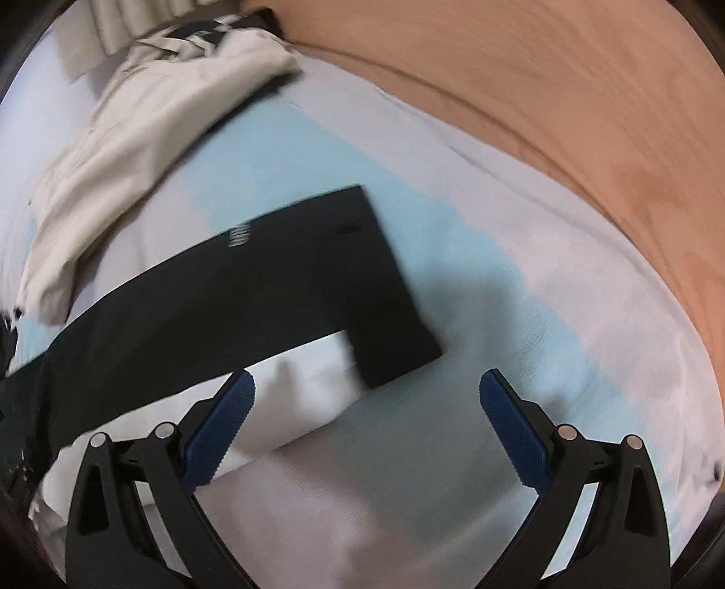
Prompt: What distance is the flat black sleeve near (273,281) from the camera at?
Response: 16.1 cm or so.

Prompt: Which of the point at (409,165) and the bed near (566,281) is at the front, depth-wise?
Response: It's the bed near (566,281).

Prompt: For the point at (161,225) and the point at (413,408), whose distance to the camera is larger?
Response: The point at (161,225) is the more distant one.

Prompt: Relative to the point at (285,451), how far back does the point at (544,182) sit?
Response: My estimate is 6.2 cm.

